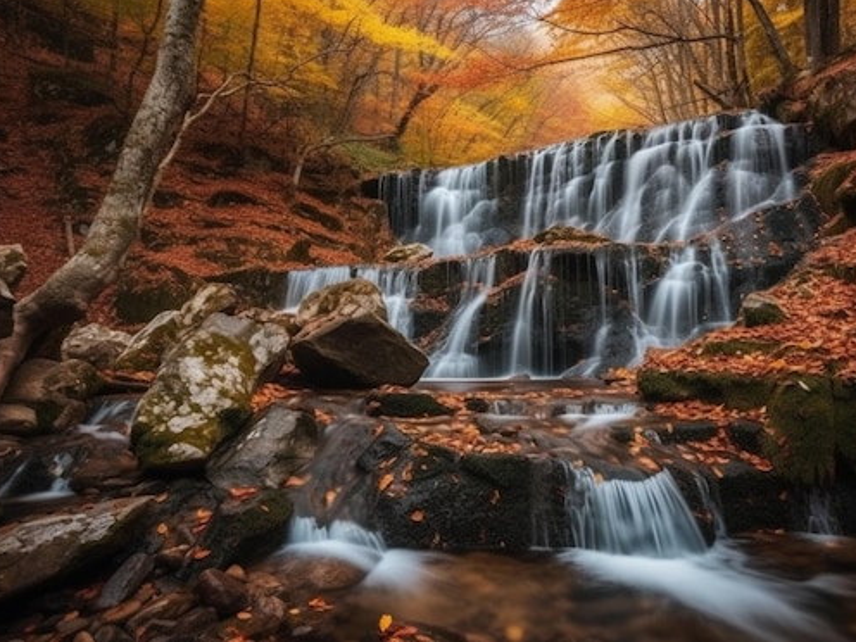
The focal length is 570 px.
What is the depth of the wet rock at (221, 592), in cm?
325.4
